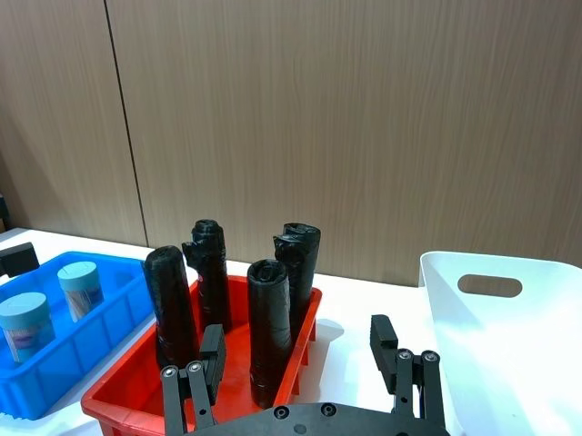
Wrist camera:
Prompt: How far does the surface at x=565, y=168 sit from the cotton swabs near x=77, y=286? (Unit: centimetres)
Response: 67.2

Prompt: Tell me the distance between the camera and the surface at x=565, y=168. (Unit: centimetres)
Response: 46.8

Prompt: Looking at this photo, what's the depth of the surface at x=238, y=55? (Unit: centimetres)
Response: 55.5

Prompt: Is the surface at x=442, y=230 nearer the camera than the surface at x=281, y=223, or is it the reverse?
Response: surface at x=442, y=230

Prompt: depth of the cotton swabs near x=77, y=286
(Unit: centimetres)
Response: 48.4

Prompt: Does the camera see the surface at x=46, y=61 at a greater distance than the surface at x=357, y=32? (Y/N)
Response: Y

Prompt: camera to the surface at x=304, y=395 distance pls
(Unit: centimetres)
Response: 40.2

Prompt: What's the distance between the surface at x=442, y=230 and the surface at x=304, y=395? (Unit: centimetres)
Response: 32.3

